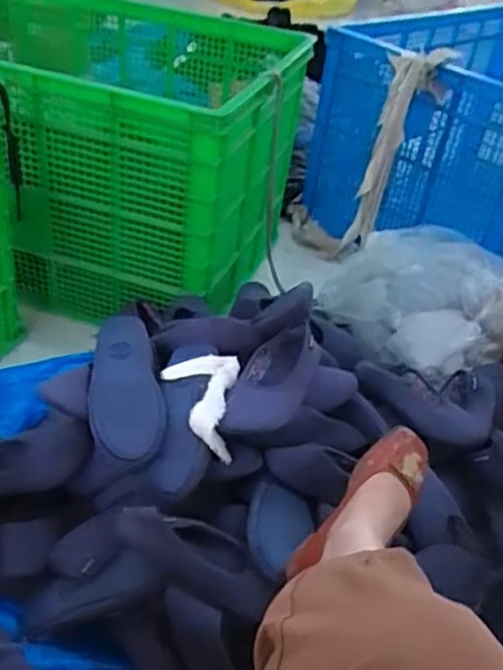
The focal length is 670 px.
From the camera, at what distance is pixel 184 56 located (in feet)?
6.395

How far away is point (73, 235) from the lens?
1.474 m

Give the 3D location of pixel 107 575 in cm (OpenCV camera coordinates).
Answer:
(-19.4, 32.5, 87.2)

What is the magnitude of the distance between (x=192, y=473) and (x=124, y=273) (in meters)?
0.702

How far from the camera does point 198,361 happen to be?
0.963 meters

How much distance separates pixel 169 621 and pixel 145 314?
775 millimetres

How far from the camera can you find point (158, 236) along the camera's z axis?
1.406 meters

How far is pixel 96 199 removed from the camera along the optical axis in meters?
1.420

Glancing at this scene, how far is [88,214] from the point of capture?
1.446m

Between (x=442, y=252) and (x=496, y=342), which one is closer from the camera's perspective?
(x=496, y=342)

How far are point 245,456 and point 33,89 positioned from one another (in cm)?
81.2

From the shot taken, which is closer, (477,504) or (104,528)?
(104,528)

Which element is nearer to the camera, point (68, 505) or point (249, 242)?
point (68, 505)

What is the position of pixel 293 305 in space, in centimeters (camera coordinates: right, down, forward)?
(6.2, -4.2, 100.6)

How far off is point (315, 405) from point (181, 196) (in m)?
0.542

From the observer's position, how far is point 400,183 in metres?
1.871

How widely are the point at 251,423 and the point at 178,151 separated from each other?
599mm

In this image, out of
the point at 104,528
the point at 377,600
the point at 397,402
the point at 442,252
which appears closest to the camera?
the point at 377,600

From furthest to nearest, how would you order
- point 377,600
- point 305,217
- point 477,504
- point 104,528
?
point 305,217 → point 477,504 → point 104,528 → point 377,600

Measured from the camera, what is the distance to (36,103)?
129.6cm

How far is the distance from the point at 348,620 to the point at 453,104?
1626mm

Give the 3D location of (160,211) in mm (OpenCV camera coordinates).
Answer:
(-184, -248, 1372)

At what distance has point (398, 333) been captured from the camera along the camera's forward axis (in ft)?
4.787
